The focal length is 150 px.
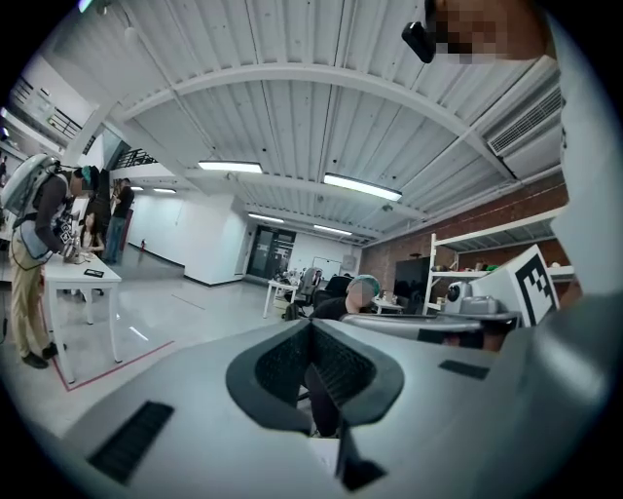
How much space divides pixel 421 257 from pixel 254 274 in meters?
4.713

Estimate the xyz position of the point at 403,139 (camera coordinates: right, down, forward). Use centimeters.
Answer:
(114.2, -134.5, 138.1)

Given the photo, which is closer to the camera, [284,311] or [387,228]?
[284,311]

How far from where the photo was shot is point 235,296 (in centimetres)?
354.4

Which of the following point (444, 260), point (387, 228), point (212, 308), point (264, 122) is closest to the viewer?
point (264, 122)

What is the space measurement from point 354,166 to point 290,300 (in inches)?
114.26

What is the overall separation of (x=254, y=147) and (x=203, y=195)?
3.158m

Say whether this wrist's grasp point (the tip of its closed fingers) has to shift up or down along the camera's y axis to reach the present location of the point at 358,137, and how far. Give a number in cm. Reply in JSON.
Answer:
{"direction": "up", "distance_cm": 148.3}

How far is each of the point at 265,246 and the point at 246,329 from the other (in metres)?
3.227

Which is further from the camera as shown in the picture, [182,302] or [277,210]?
[277,210]

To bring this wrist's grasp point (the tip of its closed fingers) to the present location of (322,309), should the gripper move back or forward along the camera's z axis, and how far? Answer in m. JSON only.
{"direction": "forward", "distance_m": 1.018}

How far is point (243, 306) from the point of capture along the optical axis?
120.06 inches

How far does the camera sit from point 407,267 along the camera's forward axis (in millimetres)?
2529

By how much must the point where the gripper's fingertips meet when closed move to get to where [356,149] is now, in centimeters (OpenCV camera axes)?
(63.3, -144.5, 166.7)

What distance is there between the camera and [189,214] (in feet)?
12.616

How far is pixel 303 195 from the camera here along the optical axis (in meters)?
3.522

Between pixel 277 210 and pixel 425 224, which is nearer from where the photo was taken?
pixel 425 224

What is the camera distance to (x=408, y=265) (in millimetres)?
2511

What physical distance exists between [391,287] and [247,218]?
5.283m

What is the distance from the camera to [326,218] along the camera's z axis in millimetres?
4781

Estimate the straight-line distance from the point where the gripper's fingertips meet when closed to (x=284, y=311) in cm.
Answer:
377.7

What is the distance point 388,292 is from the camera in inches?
130.67

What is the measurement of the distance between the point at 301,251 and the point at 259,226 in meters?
1.752

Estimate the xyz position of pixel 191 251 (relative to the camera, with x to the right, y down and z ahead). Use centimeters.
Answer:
(-364.1, 10.3, 372.3)

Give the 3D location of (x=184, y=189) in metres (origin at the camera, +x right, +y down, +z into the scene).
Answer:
(-4.364, -2.038, 3.908)

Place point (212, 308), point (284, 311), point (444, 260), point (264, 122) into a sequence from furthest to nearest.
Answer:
point (284, 311), point (212, 308), point (444, 260), point (264, 122)

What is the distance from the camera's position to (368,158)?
6.177 feet
